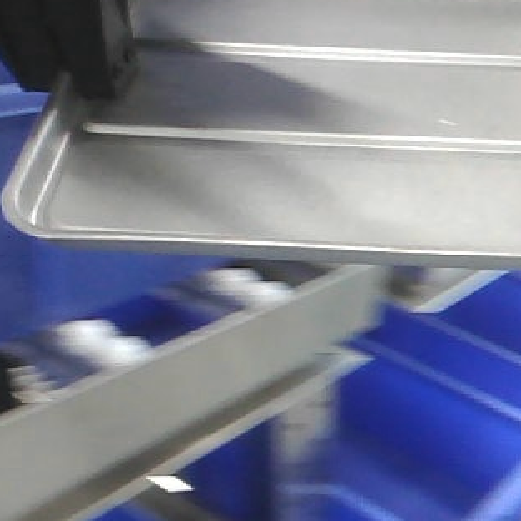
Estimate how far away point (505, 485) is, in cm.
129.8
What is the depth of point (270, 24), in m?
0.29
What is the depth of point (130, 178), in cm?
24.2
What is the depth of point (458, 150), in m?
0.25
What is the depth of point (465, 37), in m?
0.29
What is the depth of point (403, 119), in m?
0.26
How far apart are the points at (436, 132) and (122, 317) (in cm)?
40.3
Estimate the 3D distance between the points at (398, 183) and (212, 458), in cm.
39.5
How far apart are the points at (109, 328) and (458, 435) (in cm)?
83.3
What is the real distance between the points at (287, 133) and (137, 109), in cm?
5.0
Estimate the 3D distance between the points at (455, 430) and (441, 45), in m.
1.09
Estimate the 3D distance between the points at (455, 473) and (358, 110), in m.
1.14
